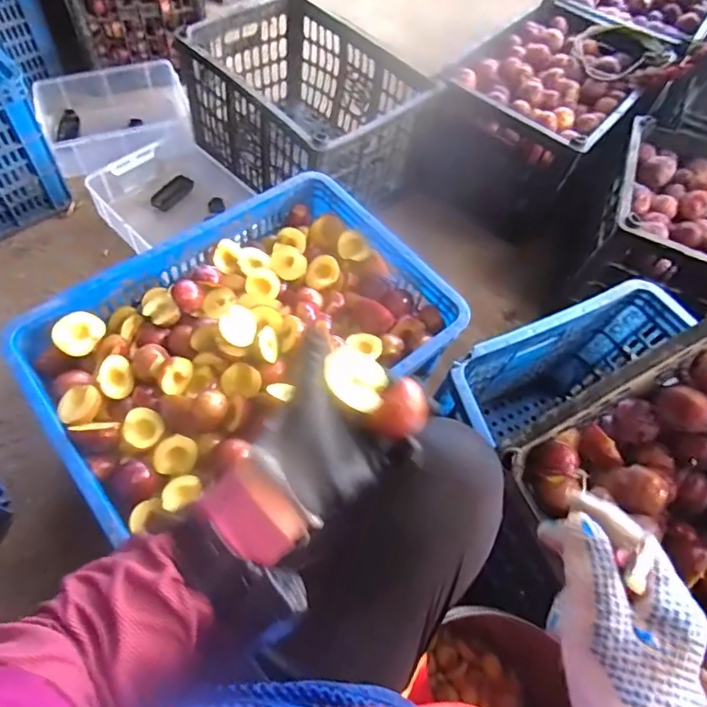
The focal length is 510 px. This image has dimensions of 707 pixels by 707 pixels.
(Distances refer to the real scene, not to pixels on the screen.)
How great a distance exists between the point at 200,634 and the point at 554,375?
88.6 centimetres

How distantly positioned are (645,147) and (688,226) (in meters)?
0.21

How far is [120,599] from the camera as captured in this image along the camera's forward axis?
0.31m

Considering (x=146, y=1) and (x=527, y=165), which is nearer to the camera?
(x=527, y=165)

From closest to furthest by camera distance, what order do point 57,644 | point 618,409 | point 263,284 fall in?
point 57,644
point 618,409
point 263,284

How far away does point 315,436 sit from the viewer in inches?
14.27

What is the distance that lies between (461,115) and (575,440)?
2.426ft

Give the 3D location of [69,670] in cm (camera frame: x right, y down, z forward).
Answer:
(-16.5, 18.3, 28.6)

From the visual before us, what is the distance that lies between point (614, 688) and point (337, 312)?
560mm

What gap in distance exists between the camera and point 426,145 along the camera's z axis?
1.13m

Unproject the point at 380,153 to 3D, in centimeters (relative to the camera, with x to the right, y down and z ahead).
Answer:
(5.4, -42.2, 107.9)

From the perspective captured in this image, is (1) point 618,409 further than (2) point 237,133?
No

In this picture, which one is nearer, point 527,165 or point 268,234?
point 268,234

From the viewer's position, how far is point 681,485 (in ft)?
2.06

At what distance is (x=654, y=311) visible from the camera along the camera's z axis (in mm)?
816

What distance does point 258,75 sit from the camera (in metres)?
1.27

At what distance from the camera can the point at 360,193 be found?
45.18 inches

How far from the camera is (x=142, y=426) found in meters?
0.62

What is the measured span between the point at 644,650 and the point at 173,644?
27.4 centimetres

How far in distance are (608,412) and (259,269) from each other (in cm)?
51.4

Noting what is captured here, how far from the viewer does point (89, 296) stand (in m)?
0.71

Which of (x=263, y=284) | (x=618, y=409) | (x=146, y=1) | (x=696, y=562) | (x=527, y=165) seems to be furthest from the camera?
(x=146, y=1)

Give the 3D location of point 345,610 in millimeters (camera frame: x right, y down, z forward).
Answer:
(-9, 228, 457)
